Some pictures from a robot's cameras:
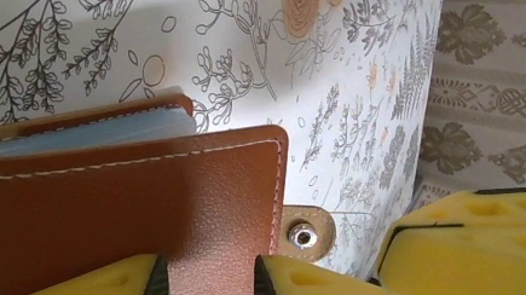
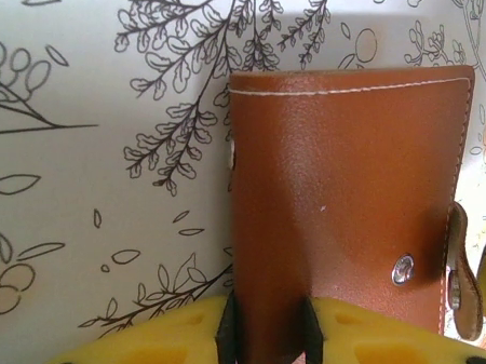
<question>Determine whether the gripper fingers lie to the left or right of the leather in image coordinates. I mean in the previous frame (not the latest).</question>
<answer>right</answer>
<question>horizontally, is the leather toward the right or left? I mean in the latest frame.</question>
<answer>right</answer>
